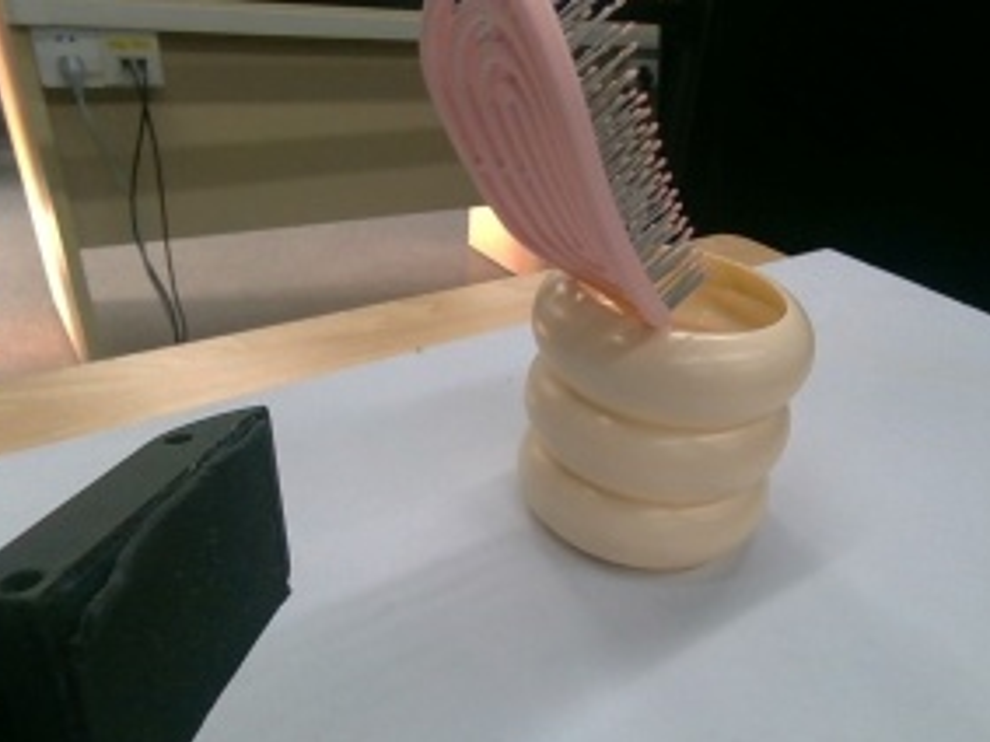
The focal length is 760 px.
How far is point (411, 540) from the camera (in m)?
0.292
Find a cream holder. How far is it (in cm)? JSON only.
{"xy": [655, 404], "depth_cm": 24.8}
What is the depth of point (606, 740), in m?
0.231
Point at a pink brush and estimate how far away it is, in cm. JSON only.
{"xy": [536, 99], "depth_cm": 18.3}
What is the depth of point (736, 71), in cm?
135.0
